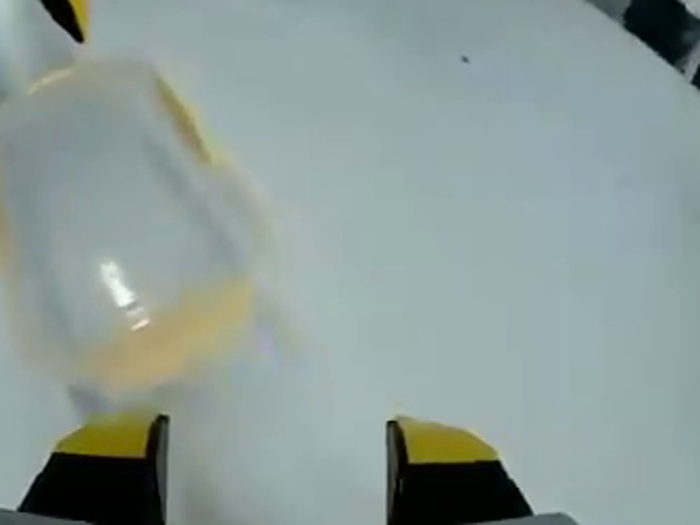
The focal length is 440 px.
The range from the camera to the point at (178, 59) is 13.4 in.
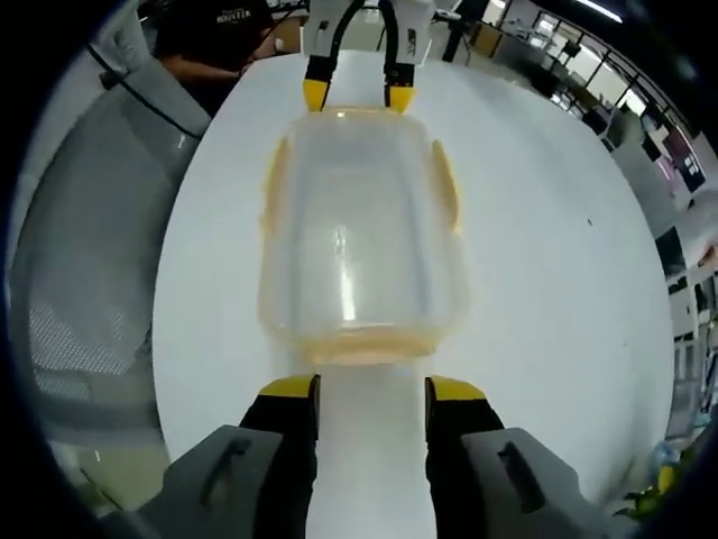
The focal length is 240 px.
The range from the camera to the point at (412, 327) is 7.1 in.
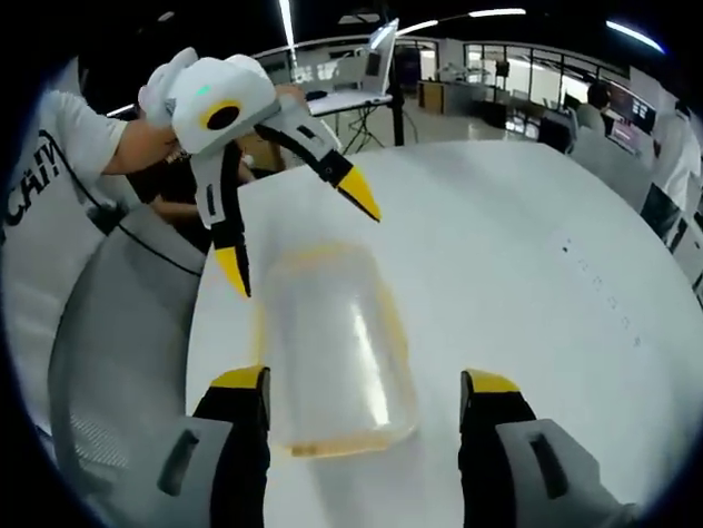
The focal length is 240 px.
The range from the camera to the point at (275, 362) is 9.1 in.
